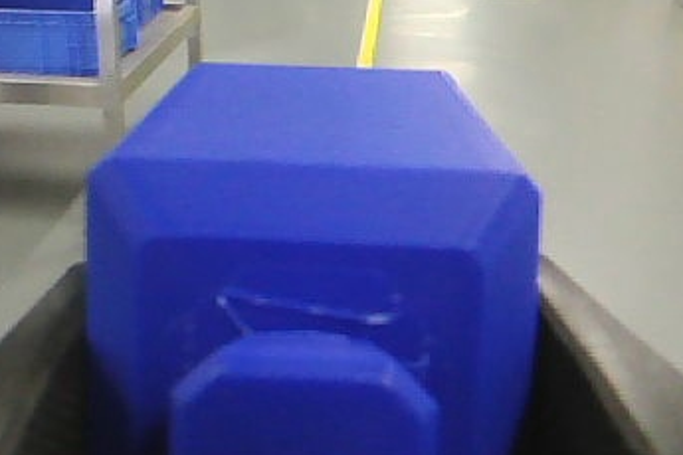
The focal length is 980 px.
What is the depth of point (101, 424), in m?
0.097
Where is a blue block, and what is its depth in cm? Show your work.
Position in the image: (349, 202)
Opposite edges: (89, 312), (534, 326)
Size in pixels = √((534 − 89)² + (326 − 312)²) = 445 px
Actual size ≈ 4.5 cm
Distance = focal length × actual size ÷ size in pixels = 980 × 4.5 ÷ 445 = 9.9 cm
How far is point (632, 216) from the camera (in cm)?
241.9
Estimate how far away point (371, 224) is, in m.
0.091
